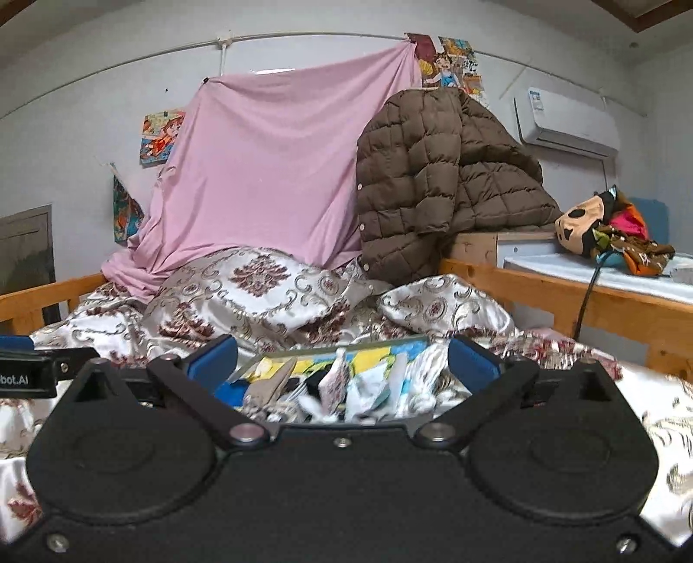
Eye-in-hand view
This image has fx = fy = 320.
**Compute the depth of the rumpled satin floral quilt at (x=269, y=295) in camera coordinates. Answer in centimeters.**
85.5 centimeters, roughly.

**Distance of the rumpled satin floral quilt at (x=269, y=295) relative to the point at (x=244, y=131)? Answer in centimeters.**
Around 84.0 centimeters.

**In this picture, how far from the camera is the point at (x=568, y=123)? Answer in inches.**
Close to 51.8 inches.

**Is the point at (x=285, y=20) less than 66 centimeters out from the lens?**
nope

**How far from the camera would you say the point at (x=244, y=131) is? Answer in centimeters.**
129.5 centimeters from the camera.

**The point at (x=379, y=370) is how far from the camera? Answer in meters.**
0.426 meters or so.

